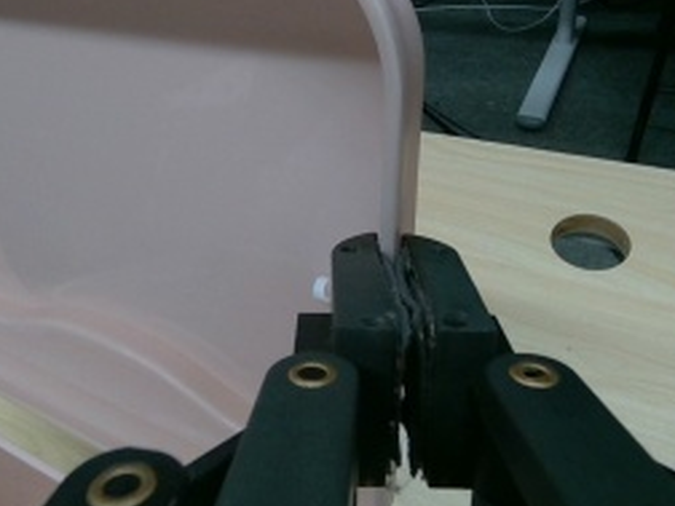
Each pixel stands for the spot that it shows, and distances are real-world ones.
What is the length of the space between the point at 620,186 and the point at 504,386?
38.8 cm

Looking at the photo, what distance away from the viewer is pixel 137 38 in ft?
0.558

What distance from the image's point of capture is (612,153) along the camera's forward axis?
1278 mm

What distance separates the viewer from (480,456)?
77 millimetres

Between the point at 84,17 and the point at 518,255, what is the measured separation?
0.293 meters

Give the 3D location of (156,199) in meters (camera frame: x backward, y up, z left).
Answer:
(-0.185, 0.017, 0.058)

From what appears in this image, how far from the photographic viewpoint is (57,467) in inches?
13.09

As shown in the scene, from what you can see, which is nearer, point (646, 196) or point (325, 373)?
point (325, 373)

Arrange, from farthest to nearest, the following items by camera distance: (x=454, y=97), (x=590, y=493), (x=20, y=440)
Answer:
(x=454, y=97)
(x=20, y=440)
(x=590, y=493)

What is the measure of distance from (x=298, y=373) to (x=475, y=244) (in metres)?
0.336

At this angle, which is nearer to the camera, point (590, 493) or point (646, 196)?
point (590, 493)

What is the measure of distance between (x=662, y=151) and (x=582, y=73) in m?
0.339

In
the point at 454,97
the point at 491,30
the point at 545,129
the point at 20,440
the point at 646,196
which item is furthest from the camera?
the point at 491,30

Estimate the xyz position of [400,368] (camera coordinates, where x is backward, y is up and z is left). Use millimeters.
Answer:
(-82, -16, -9)

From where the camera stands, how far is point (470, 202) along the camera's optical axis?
16.56 inches

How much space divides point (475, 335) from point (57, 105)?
0.557 ft

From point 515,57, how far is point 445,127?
341mm

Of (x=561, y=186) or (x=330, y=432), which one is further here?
(x=561, y=186)

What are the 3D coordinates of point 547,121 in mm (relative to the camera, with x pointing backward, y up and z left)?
(-1379, 313, -501)

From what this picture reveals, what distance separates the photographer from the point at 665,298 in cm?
34.4

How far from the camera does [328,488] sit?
54mm

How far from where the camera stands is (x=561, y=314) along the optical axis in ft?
1.140

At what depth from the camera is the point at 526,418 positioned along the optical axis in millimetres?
64
